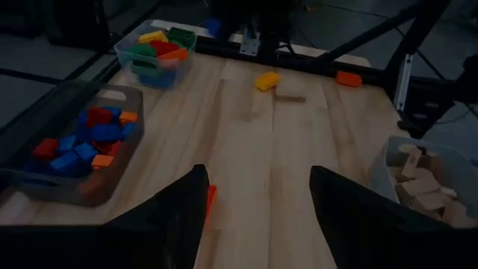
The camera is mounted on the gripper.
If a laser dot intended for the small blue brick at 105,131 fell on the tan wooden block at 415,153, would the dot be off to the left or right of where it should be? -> right
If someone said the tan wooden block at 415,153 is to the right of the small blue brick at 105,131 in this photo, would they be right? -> yes
